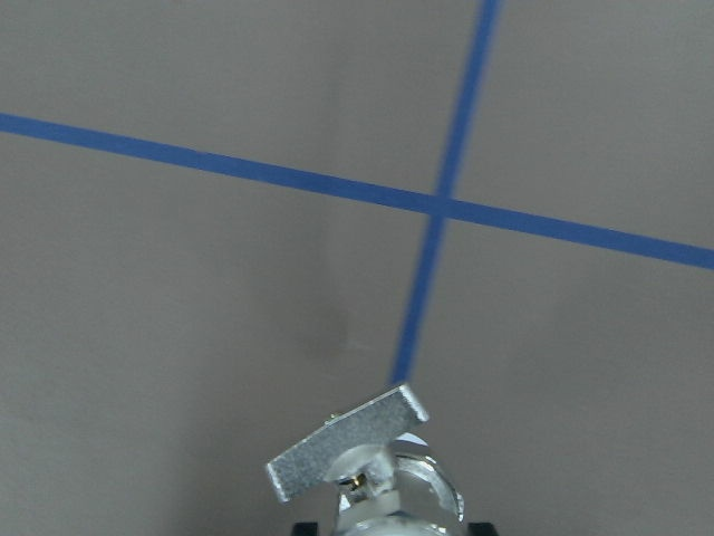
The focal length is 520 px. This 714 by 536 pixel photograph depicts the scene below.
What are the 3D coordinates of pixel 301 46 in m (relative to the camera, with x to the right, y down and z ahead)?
(-0.028, -0.115, 0.267)

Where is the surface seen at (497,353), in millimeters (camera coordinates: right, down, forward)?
(71, 42, 263)

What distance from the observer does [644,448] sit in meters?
0.26

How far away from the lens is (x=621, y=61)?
10.16 inches

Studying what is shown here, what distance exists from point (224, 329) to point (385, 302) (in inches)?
3.36

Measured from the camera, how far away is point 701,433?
25.8 centimetres

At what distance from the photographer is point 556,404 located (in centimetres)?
26.2

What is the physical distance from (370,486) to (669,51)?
251 mm

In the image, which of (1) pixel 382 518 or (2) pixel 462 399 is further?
(2) pixel 462 399

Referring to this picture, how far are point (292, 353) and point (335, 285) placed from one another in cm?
4.2

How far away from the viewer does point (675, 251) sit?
10.15 inches

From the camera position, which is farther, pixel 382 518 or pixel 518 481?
pixel 518 481

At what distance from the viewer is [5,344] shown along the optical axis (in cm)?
27.9

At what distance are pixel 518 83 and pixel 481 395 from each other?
0.16m

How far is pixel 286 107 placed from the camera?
268mm

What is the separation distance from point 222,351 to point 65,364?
0.283ft

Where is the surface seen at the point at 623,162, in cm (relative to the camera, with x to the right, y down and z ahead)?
(13.3, -5.4, 25.9)

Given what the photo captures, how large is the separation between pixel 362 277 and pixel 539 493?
0.466ft

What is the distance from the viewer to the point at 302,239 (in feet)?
0.88

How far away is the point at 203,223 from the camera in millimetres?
271
